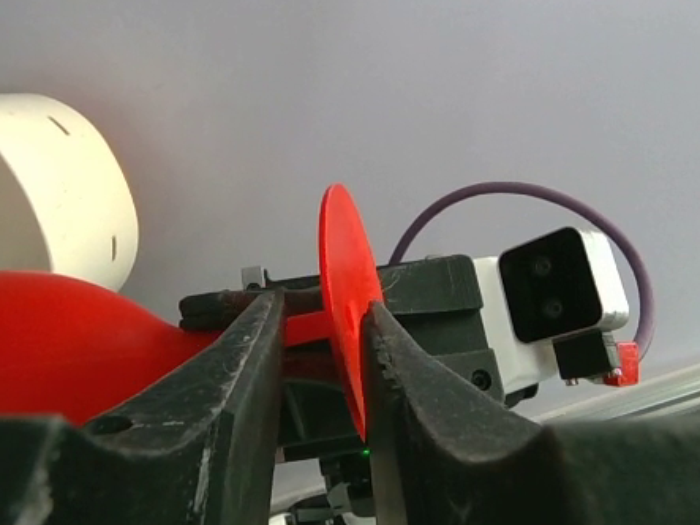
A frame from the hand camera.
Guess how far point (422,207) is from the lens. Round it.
0.66 meters.
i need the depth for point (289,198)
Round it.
0.65 meters.
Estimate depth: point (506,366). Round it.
0.26 meters.
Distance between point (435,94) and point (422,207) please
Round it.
0.12 meters.
